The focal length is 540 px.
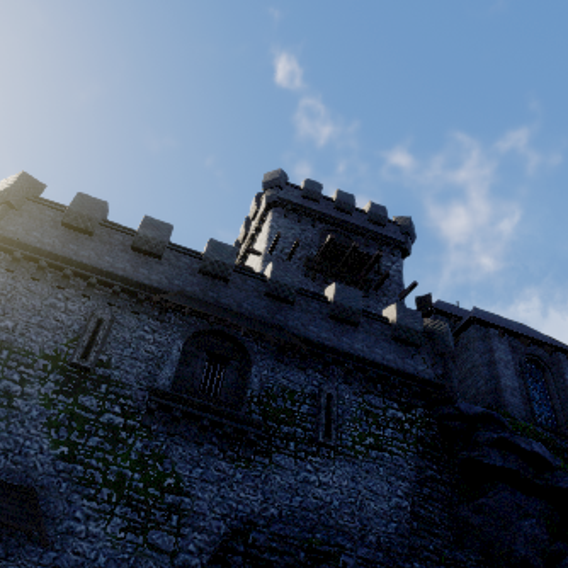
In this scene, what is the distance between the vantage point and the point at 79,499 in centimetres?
1598

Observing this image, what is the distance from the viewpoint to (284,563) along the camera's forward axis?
55.0 feet

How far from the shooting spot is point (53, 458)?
53.8 ft

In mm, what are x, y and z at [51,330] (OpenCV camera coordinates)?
(-8464, 1708, 19055)

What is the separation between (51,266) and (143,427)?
7.49 metres

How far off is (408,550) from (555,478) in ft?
21.3

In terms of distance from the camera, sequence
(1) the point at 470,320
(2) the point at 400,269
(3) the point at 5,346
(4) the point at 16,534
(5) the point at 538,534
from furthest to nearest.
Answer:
(2) the point at 400,269 → (1) the point at 470,320 → (5) the point at 538,534 → (3) the point at 5,346 → (4) the point at 16,534

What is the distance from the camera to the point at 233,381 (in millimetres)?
21090

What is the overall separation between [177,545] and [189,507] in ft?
3.76

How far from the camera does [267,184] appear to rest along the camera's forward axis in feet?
126

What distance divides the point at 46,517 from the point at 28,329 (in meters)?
6.56

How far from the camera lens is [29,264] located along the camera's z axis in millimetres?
20440

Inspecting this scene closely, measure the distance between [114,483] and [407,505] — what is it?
1032 centimetres

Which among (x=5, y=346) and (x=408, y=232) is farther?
(x=408, y=232)

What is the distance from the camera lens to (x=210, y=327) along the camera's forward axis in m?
21.7

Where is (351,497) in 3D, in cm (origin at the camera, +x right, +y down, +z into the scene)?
(222, 742, 1950)

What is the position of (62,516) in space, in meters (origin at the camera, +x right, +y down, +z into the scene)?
(-6.51, 6.76, 15.52)

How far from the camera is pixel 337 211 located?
38.9m

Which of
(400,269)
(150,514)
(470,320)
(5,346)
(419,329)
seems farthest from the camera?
(400,269)

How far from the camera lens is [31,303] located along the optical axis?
19417 millimetres

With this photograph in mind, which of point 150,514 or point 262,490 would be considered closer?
point 150,514

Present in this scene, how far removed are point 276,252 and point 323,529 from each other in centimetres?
1914

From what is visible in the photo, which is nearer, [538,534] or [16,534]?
[16,534]
